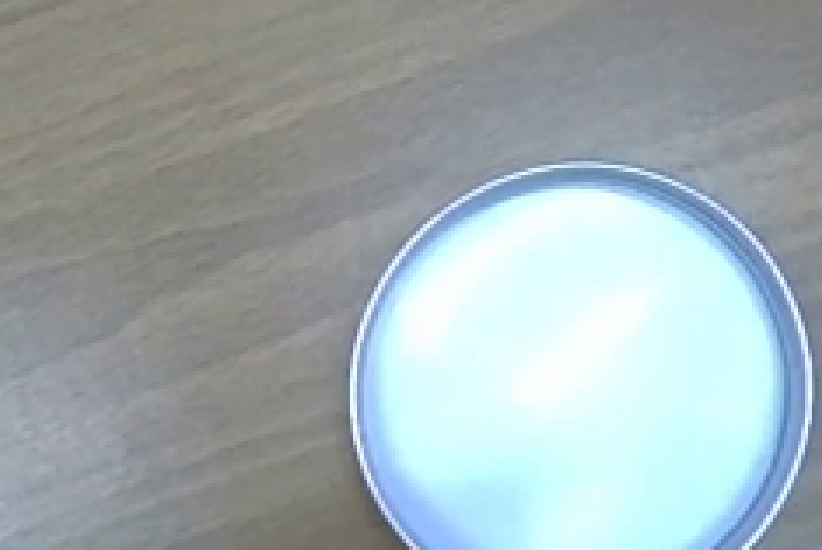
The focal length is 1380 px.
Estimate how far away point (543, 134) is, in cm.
26.8
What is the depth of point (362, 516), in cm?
27.3
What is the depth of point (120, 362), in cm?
27.5
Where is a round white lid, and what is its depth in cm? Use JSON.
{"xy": [582, 390], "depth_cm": 26.6}
